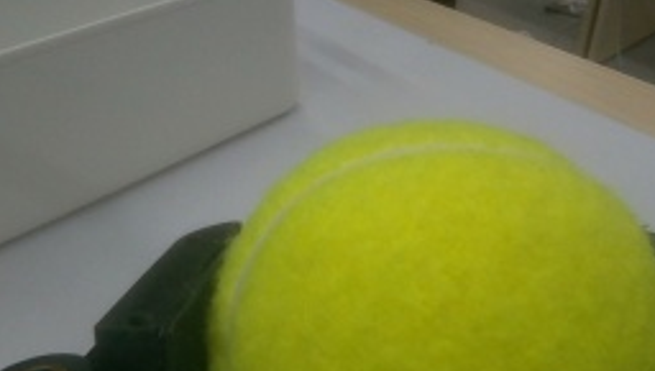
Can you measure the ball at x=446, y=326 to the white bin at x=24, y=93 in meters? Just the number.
0.260
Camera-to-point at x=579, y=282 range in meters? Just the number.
0.067
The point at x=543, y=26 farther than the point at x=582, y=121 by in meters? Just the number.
1.611
